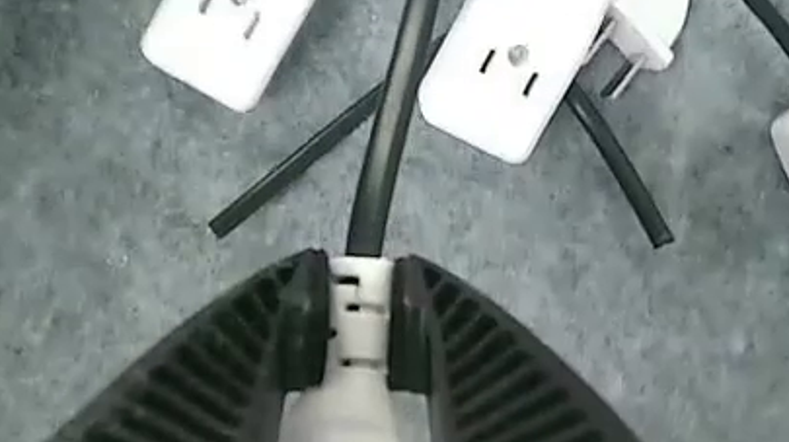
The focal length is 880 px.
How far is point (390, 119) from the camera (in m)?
0.146
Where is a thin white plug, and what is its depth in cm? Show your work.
Pixel: (503, 71)
Opposite edges: (463, 4), (580, 67)
Apparent size = √((580 − 463)² + (67 − 4)²) = 133 px
Real size ≈ 3.3 cm
Distance = focal length × real size ÷ apparent size = 880 × 3.3 ÷ 133 = 21.8 cm
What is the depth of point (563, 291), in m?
0.245
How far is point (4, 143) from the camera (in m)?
0.228
